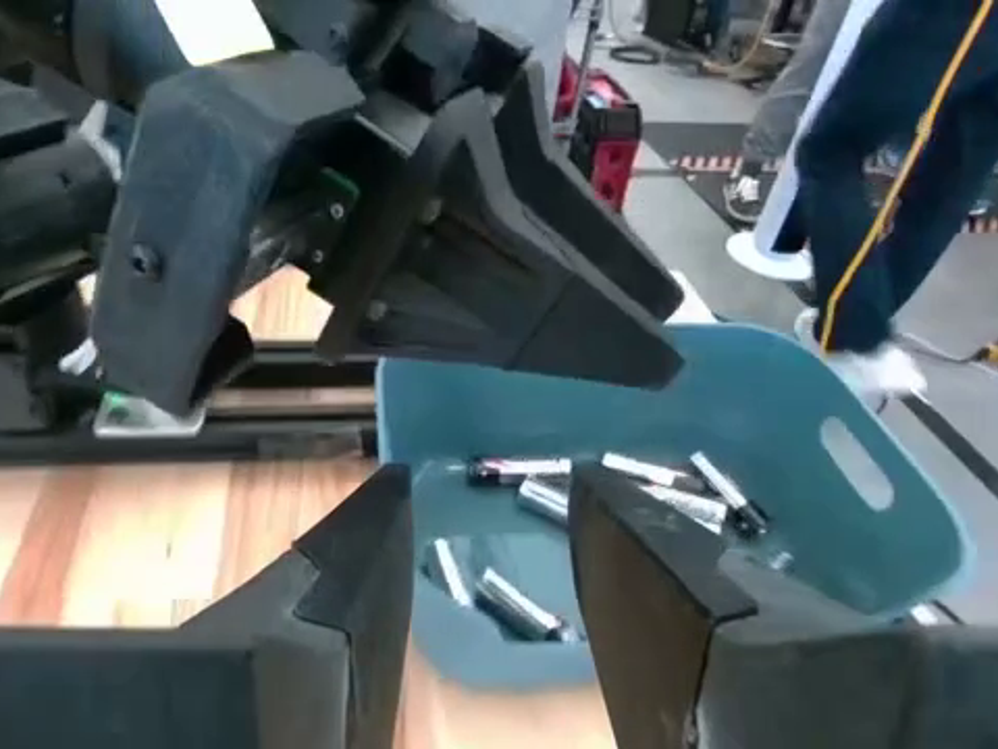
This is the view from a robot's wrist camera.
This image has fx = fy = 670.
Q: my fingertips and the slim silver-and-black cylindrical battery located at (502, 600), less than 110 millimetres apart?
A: no
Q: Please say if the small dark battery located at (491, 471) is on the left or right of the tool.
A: Right, judging by the image.
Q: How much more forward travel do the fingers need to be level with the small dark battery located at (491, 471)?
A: About 19.7 centimetres along the axis.
